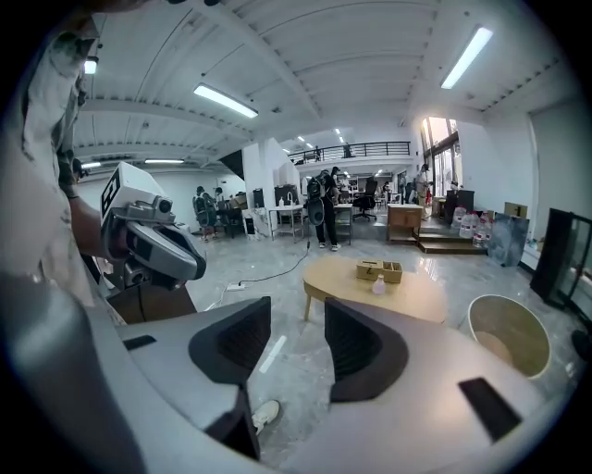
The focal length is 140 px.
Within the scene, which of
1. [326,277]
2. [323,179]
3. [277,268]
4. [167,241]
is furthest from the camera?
[323,179]

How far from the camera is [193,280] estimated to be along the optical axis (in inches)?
74.90

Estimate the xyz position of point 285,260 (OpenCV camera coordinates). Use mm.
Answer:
(-211, 493, 2457)

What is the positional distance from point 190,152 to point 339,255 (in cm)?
520.1

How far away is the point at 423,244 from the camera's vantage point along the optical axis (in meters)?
2.222

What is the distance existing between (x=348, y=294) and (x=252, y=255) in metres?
2.326

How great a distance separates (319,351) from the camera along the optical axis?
88.5 centimetres

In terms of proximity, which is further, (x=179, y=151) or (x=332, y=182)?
(x=179, y=151)

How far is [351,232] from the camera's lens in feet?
10.584

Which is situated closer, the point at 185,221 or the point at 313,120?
the point at 313,120

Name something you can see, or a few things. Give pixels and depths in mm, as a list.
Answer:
- wooden box [380, 270]: 885 mm

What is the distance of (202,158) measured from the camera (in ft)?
14.978

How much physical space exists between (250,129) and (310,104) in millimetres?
1962

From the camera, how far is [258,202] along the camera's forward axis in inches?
168.50

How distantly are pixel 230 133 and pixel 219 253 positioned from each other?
9.955ft

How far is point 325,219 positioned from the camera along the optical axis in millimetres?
2748

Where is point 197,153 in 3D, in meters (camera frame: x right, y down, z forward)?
(-3.404, -2.725, 3.799)

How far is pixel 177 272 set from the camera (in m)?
0.121
